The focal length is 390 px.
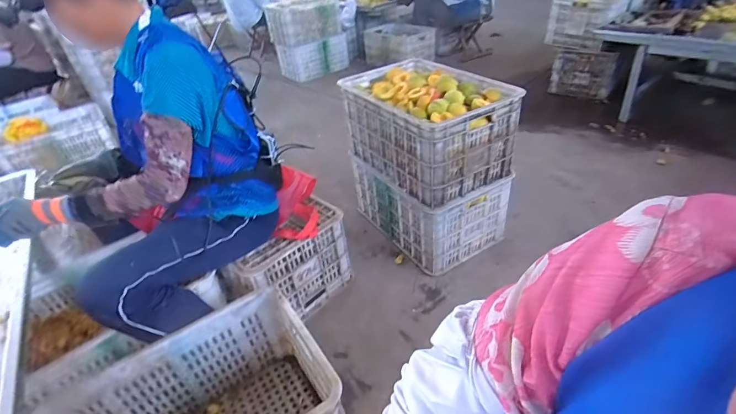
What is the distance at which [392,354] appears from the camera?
1.064 m

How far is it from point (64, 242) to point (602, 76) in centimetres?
226.4

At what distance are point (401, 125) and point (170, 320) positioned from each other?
0.731 metres

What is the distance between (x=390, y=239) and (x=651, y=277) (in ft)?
4.161

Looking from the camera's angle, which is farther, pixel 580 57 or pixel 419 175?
pixel 580 57

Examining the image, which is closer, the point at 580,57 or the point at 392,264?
the point at 392,264

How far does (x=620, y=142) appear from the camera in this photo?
1643 mm

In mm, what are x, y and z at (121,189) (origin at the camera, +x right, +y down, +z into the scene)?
(-501, -35, 784)

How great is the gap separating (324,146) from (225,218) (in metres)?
1.177

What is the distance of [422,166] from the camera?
1.027 metres

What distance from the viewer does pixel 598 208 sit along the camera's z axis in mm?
1380

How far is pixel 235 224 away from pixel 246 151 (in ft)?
0.616

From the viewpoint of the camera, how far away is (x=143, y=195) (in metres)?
0.795

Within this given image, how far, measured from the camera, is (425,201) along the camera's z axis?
1.098m

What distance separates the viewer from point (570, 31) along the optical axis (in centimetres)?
177.2

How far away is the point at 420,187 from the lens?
1.069m

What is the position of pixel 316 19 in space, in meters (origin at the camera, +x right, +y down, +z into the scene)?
(-0.311, -1.129, 2.324)

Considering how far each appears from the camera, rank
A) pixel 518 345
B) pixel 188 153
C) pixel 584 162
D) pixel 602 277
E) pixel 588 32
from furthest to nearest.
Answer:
1. pixel 588 32
2. pixel 584 162
3. pixel 188 153
4. pixel 518 345
5. pixel 602 277

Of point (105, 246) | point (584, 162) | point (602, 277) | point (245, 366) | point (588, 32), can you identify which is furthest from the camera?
point (588, 32)

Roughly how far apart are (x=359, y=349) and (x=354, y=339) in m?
0.035

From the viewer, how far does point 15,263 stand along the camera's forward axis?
91.0 centimetres

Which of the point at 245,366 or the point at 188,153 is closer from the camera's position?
the point at 188,153

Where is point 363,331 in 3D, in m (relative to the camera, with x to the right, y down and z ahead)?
(-0.012, 0.362, 1.123)
